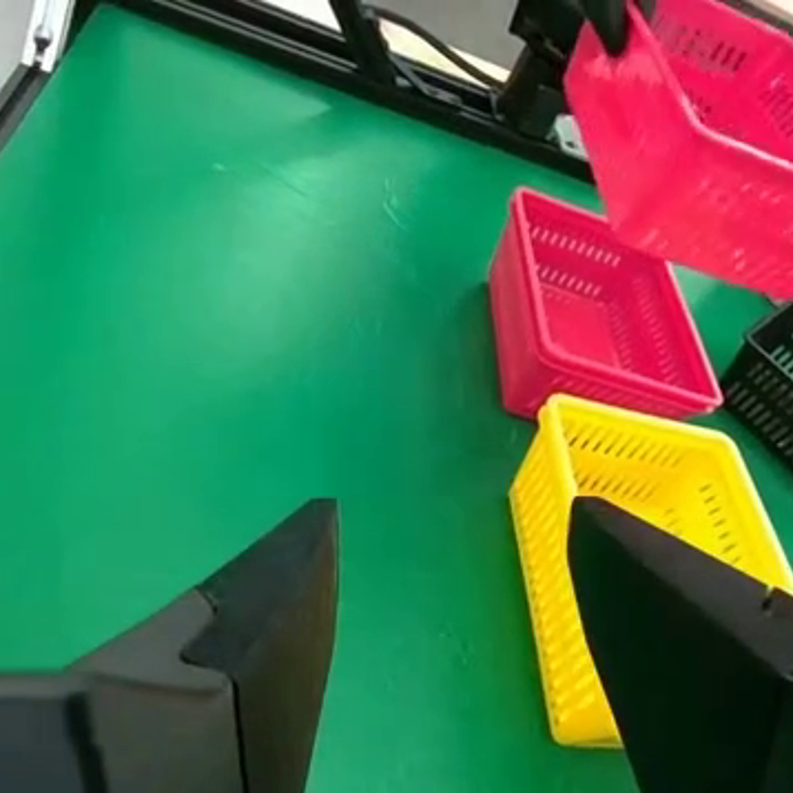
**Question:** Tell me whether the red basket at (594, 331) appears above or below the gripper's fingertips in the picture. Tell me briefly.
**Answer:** In the picture, the red basket at (594, 331) is above the gripper's fingertips.

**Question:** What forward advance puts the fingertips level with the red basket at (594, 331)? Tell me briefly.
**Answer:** Close to 36.6cm.

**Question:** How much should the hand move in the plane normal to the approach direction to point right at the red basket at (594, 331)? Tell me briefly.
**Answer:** Go 12.6cm right and 6.7cm down.

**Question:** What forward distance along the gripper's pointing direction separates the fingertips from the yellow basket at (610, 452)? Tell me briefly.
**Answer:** 22.8cm or so.

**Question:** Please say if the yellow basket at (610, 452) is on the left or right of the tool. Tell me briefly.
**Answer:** Right.

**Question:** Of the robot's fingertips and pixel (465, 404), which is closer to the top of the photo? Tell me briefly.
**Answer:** Pixel (465, 404) is closer to the top edge than the robot's fingertips.

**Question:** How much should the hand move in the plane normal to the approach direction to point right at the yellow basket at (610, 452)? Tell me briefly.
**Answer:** Shift 9.9cm right and 9.2cm down.

